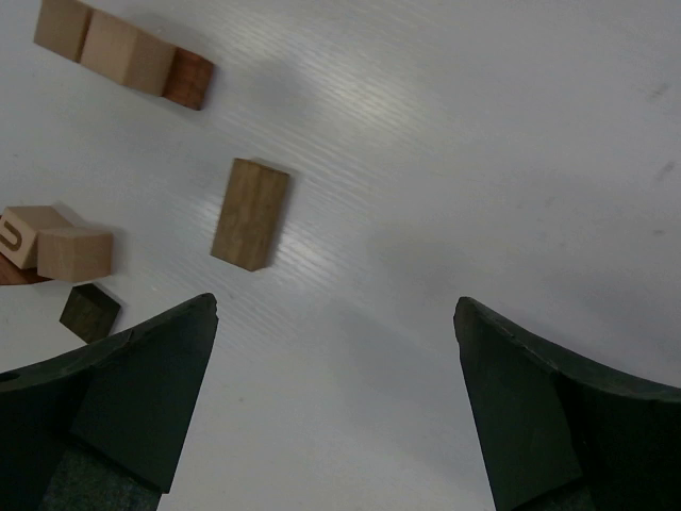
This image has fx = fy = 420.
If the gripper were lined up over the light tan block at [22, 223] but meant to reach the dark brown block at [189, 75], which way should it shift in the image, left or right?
right
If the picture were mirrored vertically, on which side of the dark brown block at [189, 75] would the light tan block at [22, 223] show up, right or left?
left
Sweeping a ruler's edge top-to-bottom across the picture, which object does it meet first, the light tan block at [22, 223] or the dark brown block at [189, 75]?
the dark brown block
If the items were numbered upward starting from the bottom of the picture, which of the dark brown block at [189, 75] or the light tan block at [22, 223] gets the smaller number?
the light tan block
